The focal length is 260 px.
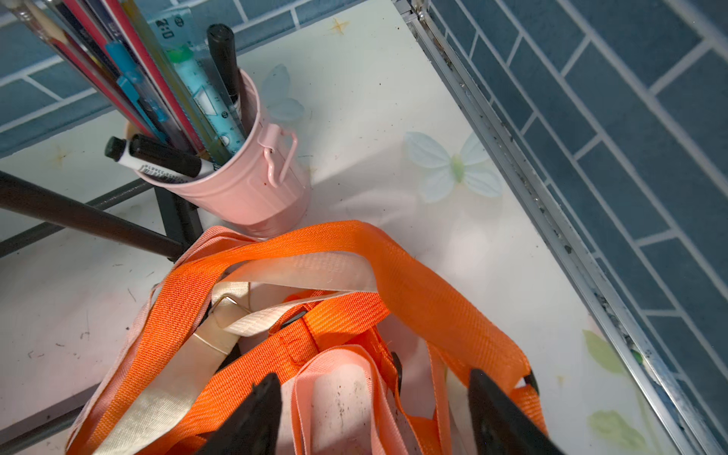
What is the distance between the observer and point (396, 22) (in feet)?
1.126

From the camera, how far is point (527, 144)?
314 mm

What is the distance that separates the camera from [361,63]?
0.328 metres

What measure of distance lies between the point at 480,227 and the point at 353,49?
0.268m

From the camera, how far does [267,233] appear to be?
0.256 metres

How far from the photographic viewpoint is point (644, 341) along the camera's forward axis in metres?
0.254

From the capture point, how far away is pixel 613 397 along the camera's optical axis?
21.7 cm

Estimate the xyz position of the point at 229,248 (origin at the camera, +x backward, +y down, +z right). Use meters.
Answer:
(-0.218, 0.010, -0.118)

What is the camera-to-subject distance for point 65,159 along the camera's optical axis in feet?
1.048

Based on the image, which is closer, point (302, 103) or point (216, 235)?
point (216, 235)

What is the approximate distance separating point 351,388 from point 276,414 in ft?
0.494

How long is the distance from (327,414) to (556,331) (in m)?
0.217

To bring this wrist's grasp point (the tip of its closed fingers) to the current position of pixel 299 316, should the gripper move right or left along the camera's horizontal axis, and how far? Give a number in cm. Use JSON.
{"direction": "left", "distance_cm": 5.7}

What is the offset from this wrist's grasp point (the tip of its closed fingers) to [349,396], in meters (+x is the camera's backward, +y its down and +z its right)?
(-0.128, 0.080, -0.016)

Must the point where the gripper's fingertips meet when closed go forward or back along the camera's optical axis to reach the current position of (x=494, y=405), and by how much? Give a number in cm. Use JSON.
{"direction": "back", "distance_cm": 2.1}

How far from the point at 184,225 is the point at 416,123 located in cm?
27.2

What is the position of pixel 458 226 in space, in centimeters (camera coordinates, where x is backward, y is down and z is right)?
(-26.4, -0.9, 9.4)

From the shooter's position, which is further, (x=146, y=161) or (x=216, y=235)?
(x=216, y=235)

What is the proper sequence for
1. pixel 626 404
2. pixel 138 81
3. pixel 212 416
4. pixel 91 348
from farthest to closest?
pixel 91 348, pixel 626 404, pixel 212 416, pixel 138 81

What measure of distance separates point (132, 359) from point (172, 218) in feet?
0.397

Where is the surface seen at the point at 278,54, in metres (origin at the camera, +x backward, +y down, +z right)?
(-0.343, -0.227, -0.120)

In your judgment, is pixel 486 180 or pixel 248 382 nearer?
pixel 248 382

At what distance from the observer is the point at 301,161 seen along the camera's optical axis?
293 millimetres

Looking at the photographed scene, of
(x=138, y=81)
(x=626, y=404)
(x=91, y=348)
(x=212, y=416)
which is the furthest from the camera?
(x=91, y=348)

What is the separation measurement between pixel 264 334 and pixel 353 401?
95 millimetres

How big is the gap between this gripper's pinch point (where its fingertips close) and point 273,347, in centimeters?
14.1

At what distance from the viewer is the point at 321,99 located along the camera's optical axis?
0.316m
